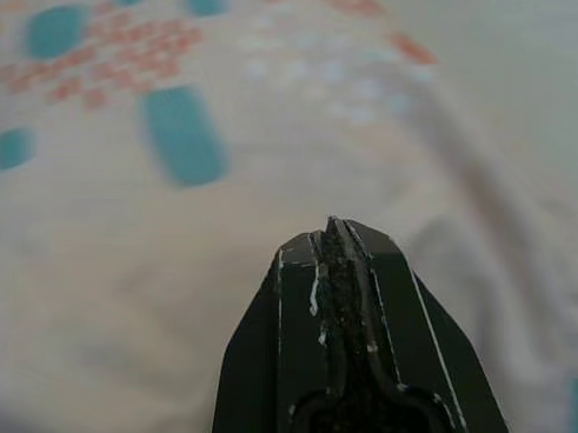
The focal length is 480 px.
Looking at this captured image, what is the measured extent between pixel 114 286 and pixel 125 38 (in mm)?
96

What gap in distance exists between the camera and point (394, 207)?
163 mm

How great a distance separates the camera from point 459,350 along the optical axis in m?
0.067

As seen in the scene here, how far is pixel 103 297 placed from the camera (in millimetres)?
145

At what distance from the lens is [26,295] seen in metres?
0.143

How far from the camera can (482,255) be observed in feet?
0.564

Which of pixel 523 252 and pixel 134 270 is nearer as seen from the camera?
pixel 134 270

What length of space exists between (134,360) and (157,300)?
0.019 metres

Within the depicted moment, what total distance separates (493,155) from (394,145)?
0.043 m

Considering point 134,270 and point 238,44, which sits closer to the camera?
point 134,270

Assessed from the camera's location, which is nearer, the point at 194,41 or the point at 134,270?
the point at 134,270

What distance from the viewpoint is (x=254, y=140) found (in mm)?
160

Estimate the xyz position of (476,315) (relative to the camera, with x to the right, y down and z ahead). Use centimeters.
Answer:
(6.8, 3.6, 17.6)

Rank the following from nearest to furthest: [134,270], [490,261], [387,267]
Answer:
[387,267]
[134,270]
[490,261]

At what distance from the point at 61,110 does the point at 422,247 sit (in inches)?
5.37

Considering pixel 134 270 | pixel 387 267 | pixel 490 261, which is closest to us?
pixel 387 267

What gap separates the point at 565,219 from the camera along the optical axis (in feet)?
0.619

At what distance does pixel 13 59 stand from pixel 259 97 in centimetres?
10.2

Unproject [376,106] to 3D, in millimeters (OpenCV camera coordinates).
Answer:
(32, -40, 172)

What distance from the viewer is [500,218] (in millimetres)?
175

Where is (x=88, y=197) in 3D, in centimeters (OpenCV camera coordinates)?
(-6.5, -0.6, 15.3)

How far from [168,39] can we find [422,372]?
156 mm

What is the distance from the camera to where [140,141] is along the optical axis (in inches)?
6.25
